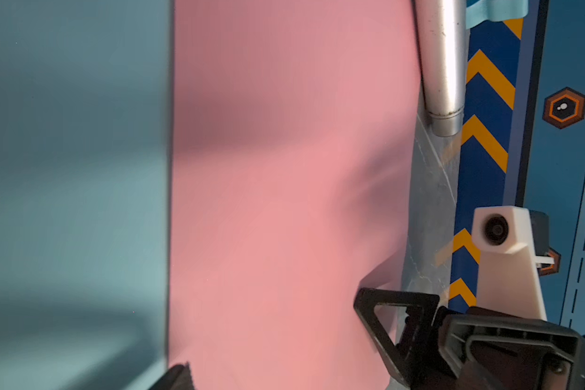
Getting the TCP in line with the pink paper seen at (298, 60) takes 0.5 inches left and 3.1 inches up.
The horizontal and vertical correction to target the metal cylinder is 3.2 inches right and 3.8 inches up.
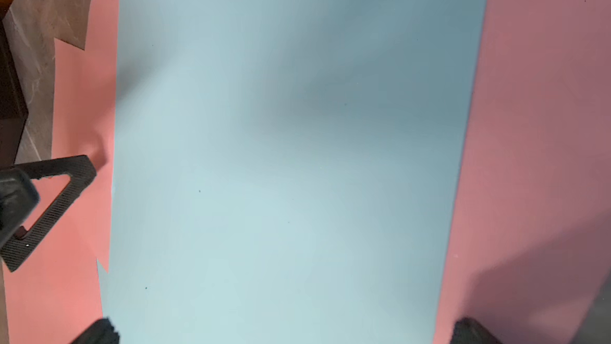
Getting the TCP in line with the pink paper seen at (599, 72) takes 2.9 inches right and 2.5 inches up.
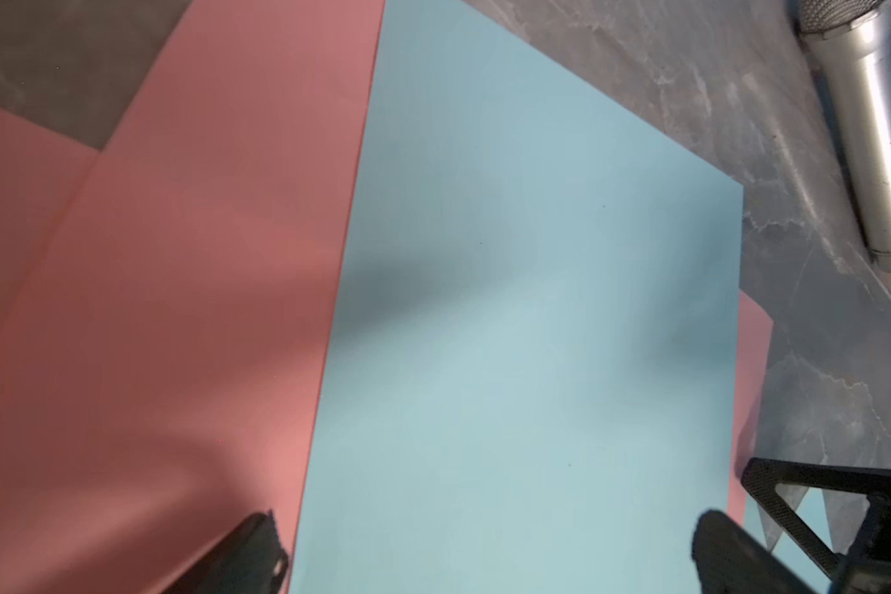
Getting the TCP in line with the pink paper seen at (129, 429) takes 3.0 inches left and 0.9 inches up.
